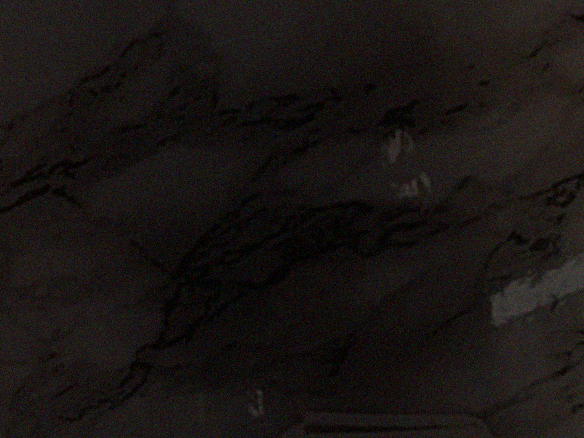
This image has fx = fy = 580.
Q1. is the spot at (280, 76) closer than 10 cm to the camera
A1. Yes.

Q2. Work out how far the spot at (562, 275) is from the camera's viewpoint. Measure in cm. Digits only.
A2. 8.0

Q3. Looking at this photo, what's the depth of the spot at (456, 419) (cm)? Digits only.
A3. 8.7

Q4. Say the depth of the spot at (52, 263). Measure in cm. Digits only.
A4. 8.1

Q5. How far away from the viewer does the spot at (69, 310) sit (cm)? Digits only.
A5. 8.3

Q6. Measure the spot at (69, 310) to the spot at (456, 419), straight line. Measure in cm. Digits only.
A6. 6.3

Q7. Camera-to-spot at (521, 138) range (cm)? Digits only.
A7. 7.3

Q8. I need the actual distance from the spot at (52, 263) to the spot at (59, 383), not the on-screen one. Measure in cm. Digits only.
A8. 2.1

